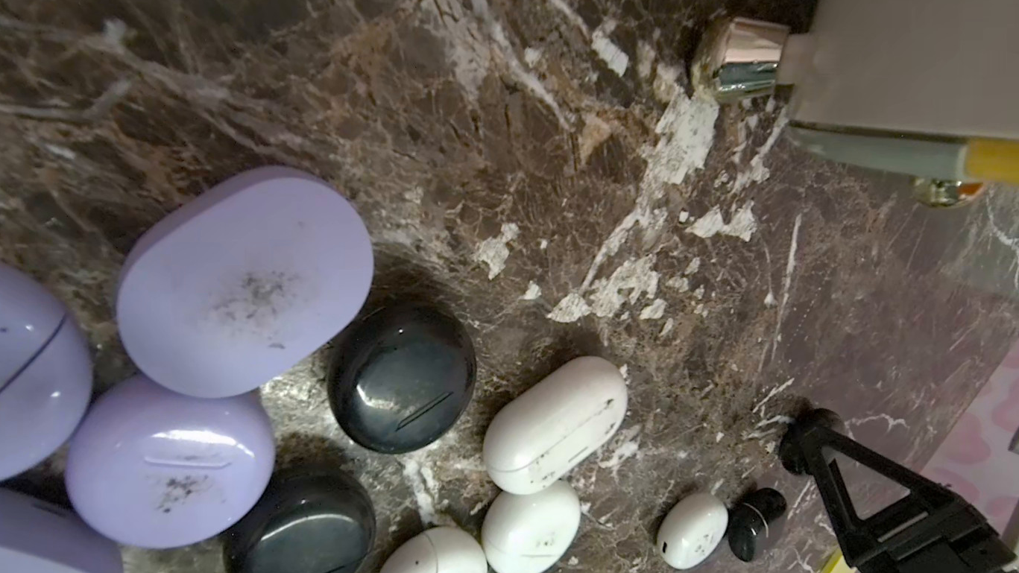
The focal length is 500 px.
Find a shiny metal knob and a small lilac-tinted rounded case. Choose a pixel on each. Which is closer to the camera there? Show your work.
Shiny metal knob: at (738, 55), depth ≈ 16.4 cm
Small lilac-tinted rounded case: at (246, 279), depth ≈ 11.1 cm
Compare the depths: 11.1 < 16.4
Closer to the camera: small lilac-tinted rounded case
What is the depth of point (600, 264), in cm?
19.8
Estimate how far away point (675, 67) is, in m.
0.177
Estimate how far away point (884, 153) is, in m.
0.118
